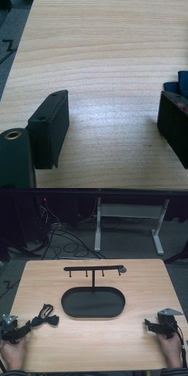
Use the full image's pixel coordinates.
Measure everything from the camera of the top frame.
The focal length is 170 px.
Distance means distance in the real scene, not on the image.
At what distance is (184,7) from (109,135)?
0.500 ft

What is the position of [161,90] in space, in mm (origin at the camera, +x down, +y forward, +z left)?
(-2, 120, -48)

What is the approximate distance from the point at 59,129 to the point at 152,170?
0.057 m

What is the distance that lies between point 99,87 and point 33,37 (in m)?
0.076

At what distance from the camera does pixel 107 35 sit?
148 mm

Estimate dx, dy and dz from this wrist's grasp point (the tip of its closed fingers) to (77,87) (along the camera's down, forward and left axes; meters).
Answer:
(-0.012, 0.009, 0.024)

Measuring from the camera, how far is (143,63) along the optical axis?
0.132 m

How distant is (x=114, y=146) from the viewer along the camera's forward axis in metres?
0.101

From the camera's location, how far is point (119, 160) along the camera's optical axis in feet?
0.319

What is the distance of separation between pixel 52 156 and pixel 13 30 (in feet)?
3.817

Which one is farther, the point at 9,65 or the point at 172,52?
the point at 9,65

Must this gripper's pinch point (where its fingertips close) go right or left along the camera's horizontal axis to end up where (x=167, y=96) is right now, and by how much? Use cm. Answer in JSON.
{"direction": "right", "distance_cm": 2.5}

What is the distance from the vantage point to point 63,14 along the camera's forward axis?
0.535ft

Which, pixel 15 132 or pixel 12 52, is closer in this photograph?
pixel 15 132

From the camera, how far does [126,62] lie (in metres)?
0.133

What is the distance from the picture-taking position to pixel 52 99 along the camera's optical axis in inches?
3.32

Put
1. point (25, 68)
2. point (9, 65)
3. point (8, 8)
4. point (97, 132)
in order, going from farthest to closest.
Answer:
point (8, 8)
point (9, 65)
point (25, 68)
point (97, 132)

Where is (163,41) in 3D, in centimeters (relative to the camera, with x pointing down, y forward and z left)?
(-4.5, 14.4, -5.9)

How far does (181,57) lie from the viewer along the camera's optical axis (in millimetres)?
134

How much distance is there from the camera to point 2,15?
1.120 meters

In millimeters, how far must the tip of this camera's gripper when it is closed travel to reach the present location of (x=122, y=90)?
15

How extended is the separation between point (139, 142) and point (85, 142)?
1.27 inches

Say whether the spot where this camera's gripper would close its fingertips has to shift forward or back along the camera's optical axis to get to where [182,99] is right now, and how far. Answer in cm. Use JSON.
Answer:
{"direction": "back", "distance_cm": 3.2}

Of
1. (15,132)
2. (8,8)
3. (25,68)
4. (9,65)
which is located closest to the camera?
(15,132)

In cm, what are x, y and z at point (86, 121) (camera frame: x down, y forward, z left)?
(1.8, 10.9, 0.5)

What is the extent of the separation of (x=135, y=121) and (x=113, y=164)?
30 millimetres

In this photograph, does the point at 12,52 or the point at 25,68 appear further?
the point at 12,52
